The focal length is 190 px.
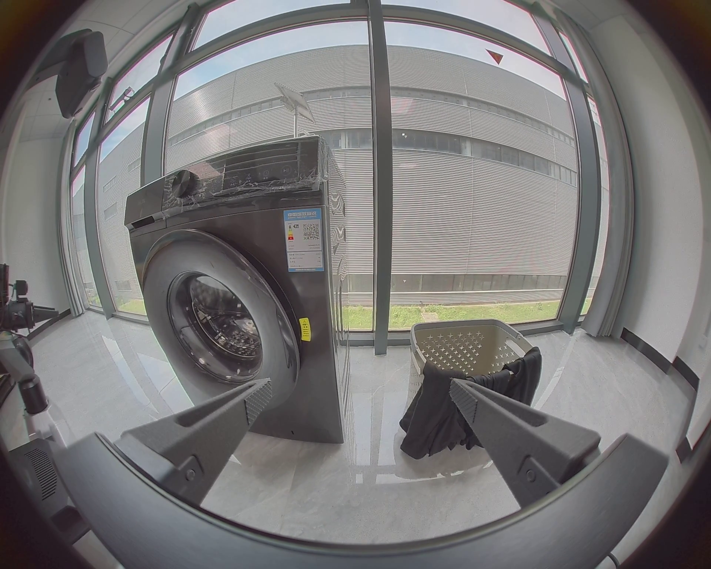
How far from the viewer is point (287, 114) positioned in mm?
758

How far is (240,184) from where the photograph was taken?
0.280 meters

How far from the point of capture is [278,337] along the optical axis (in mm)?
336

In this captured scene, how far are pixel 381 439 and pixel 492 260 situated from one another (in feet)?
3.483

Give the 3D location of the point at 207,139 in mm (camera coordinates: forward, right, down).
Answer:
(786, -879, -857)

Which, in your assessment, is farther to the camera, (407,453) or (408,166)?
(408,166)

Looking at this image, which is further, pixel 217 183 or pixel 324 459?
pixel 324 459

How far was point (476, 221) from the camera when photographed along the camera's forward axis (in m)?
0.906

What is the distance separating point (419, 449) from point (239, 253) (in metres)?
0.655

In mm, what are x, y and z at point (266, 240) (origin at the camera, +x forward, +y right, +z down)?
(318, -159, -78)

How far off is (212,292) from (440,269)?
1020mm

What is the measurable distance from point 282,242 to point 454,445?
72.3 centimetres

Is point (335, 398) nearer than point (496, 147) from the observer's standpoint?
Yes

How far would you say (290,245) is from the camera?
0.321m

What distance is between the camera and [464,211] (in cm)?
89.2

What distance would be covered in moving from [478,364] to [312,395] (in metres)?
0.655

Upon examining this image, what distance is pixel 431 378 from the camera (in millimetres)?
408

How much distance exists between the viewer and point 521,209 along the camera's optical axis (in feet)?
2.826

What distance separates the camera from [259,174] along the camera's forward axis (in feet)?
0.910

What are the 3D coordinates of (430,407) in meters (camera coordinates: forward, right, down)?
(0.414, 0.187, 0.308)

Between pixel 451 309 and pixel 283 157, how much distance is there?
1124 millimetres

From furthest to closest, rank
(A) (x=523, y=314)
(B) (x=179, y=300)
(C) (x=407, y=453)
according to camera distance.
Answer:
(A) (x=523, y=314) > (C) (x=407, y=453) > (B) (x=179, y=300)

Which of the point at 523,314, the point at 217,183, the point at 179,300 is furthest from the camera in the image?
the point at 523,314
